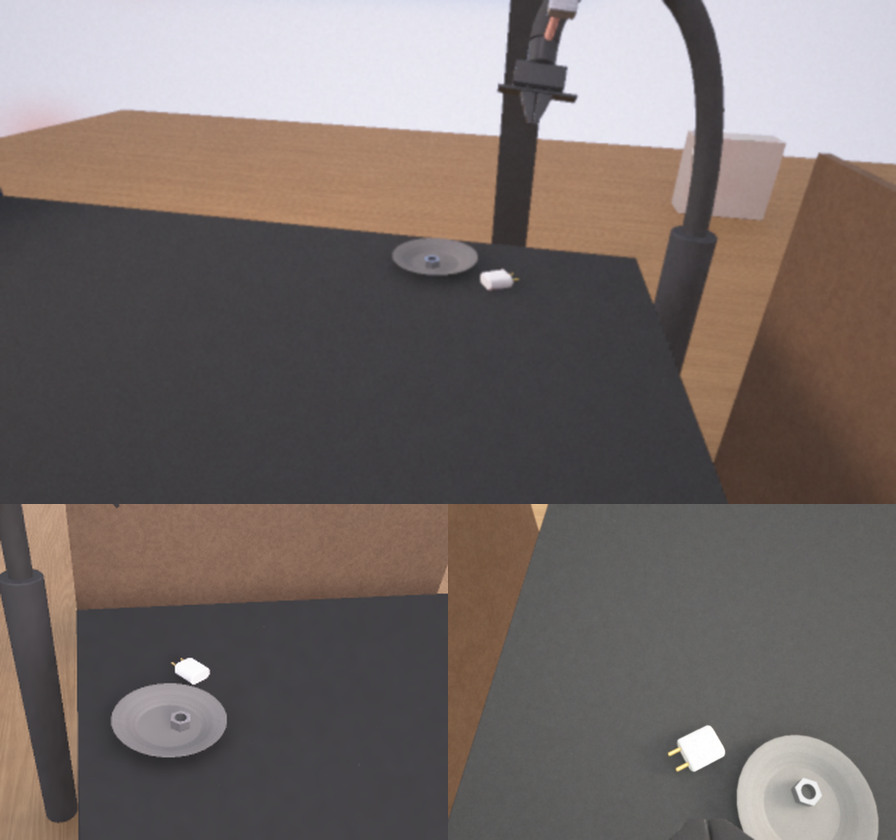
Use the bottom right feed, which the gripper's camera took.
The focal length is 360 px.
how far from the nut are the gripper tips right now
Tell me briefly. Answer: roughly 29.6 centimetres
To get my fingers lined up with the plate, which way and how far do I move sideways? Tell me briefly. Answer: From here, 11.8 centimetres right.
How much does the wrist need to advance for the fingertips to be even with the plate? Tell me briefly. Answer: Close to 23.4 centimetres.
